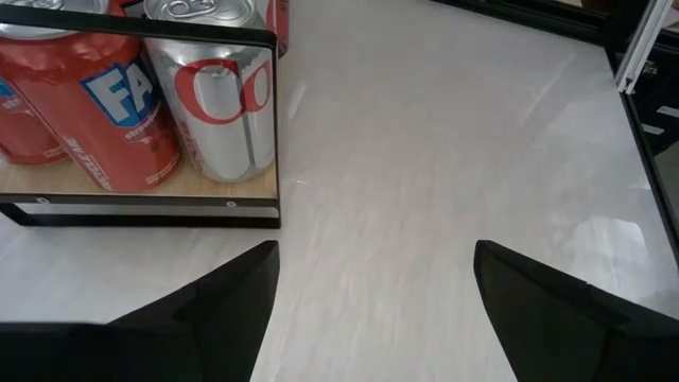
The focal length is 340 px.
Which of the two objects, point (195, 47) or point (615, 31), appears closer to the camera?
point (195, 47)

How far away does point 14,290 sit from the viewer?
9.46 inches

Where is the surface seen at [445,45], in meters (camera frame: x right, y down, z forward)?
(0.143, -0.210, 0.479)

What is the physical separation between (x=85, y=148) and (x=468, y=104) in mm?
383

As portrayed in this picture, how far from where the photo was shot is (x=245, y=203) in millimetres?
257

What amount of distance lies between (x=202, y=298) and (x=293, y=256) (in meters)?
0.218

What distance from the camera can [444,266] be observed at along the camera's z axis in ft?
0.973

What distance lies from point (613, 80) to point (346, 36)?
1.285 feet

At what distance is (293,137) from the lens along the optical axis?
35.0 centimetres

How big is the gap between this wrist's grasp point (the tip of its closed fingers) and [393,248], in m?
0.194

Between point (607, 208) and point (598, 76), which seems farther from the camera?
point (598, 76)

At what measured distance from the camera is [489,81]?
44.8 cm

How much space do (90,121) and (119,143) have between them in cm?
2.1

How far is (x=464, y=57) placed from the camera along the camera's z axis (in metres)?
0.468

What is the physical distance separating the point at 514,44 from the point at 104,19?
0.532m

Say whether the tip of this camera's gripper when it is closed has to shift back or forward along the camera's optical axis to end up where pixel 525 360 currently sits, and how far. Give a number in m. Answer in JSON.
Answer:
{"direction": "back", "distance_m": 0.029}

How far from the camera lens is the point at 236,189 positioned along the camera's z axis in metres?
0.254

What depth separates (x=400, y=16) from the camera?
1.643 feet

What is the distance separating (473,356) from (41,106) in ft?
1.029

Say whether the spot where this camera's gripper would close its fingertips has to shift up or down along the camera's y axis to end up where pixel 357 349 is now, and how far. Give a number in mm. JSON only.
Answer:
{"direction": "down", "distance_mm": 94}

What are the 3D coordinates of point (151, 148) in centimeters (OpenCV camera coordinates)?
(-12.1, -3.0, 21.5)

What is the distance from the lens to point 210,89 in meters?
0.180

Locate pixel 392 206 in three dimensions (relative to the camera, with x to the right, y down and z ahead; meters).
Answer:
(0.046, 0.011, 0.322)

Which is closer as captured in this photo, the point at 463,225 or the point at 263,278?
the point at 263,278

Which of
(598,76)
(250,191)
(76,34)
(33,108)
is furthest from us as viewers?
(598,76)

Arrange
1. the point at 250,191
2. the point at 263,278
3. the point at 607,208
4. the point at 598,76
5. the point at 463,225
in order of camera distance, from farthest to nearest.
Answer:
the point at 598,76, the point at 607,208, the point at 463,225, the point at 250,191, the point at 263,278

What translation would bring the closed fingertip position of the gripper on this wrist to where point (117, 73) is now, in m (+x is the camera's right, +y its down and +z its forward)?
(-0.122, -0.079, 0.059)
